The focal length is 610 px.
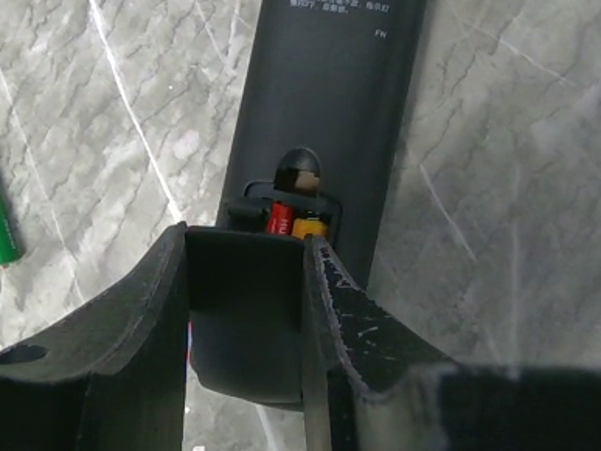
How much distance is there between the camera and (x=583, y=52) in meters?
0.169

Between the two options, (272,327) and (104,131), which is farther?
(104,131)

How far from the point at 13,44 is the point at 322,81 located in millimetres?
112

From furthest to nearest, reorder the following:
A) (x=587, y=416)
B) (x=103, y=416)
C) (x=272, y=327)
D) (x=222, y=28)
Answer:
(x=222, y=28) > (x=272, y=327) > (x=103, y=416) > (x=587, y=416)

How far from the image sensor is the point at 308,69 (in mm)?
166

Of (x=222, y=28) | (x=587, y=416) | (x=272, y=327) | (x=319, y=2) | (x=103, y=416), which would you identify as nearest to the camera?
(x=587, y=416)

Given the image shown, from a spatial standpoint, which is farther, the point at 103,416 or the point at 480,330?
the point at 480,330

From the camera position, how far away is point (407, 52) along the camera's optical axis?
0.168 m

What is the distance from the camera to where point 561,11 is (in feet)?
0.555

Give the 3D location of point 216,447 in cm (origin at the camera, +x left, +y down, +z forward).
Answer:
(2.6, 6.9, 19.5)

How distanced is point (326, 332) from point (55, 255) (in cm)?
14.0

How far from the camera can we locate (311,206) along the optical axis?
0.167 metres

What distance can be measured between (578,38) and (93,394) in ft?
0.527

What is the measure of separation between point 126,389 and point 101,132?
13.5 centimetres

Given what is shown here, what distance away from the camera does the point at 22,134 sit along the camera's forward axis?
0.658ft

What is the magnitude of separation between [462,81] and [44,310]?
153 mm

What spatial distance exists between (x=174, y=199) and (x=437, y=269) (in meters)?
0.083

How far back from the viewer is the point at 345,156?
16.6 cm

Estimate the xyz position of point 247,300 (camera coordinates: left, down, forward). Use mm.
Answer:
(12, 17, 140)

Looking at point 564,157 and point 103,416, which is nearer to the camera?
point 103,416

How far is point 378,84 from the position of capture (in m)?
0.165

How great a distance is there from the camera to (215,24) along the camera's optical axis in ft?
0.612

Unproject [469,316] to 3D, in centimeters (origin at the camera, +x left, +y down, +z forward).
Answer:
(-4.9, 2.6, 17.9)
